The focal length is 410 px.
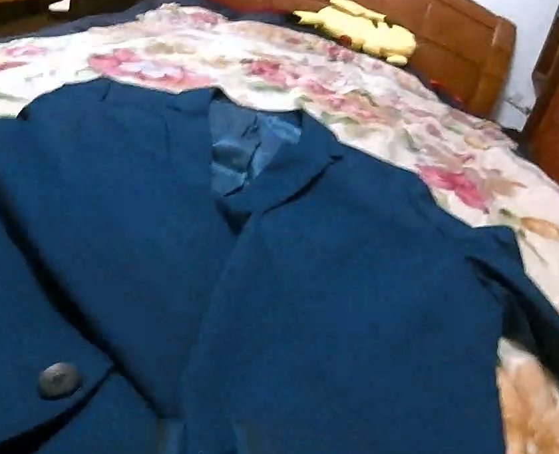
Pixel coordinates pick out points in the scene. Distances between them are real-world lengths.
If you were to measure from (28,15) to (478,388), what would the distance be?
6.034ft

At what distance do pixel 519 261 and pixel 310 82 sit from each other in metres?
0.68

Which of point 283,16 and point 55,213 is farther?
point 283,16

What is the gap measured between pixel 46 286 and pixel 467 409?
25.8 centimetres

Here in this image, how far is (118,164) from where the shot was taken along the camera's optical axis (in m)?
0.28

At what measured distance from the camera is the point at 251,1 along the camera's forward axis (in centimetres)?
157.5

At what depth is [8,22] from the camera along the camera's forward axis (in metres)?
1.23

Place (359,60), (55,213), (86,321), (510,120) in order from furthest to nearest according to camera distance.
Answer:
(510,120) → (359,60) → (55,213) → (86,321)

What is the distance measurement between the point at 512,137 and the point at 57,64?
145.5 centimetres

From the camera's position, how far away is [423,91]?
4.391ft

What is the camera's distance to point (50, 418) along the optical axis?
13.7cm

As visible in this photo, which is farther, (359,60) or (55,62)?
(359,60)

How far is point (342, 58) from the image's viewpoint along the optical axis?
4.379ft

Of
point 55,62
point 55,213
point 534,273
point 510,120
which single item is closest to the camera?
point 55,213

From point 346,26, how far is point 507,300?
1362 millimetres

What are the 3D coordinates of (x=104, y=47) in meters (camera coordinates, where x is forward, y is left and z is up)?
(0.788, 0.353, 0.416)

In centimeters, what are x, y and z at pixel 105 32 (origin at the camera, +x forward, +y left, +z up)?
(93.8, 41.8, 54.4)

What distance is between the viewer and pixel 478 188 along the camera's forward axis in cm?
65.5

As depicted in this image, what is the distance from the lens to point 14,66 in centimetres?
57.8

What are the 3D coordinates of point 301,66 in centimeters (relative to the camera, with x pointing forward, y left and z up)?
(106.8, -7.2, 44.1)

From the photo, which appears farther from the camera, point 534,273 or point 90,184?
point 534,273

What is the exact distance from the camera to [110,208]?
0.25 m

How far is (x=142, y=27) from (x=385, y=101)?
0.71 m
